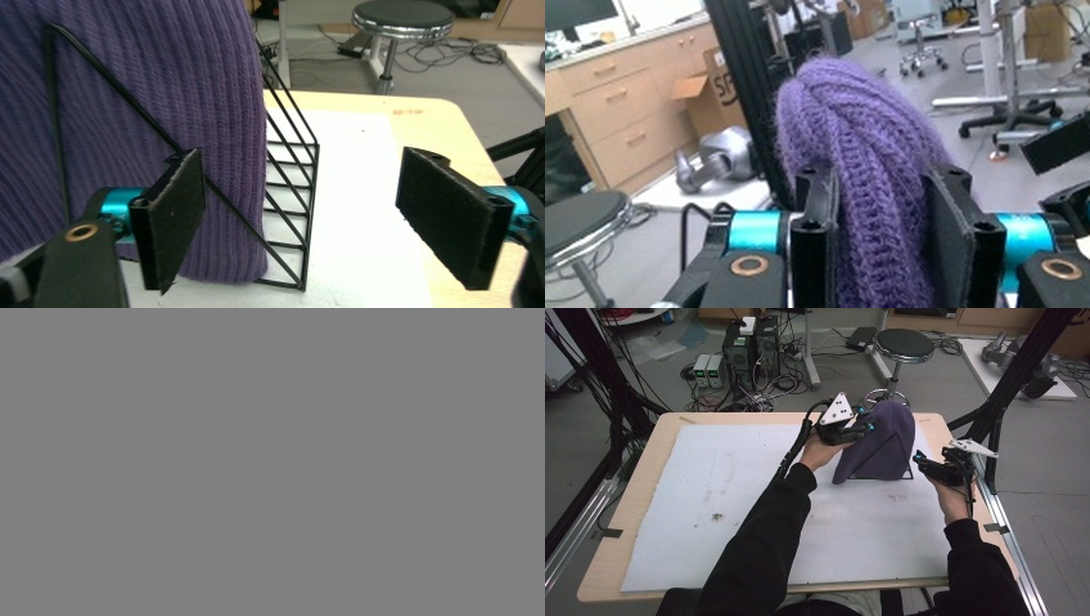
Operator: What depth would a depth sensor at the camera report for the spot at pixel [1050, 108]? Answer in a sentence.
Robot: The spot at pixel [1050, 108] sits about 213 centimetres away.
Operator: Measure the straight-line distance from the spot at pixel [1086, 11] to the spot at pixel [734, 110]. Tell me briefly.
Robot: About 252 centimetres apart.
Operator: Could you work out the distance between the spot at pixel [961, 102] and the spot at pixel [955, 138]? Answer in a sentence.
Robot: It's about 43 centimetres.
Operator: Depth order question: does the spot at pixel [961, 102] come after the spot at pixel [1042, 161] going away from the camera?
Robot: yes
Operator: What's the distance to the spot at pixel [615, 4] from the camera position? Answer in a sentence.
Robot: That's 307 centimetres.
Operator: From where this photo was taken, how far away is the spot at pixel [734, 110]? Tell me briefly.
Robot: 285 centimetres or so.
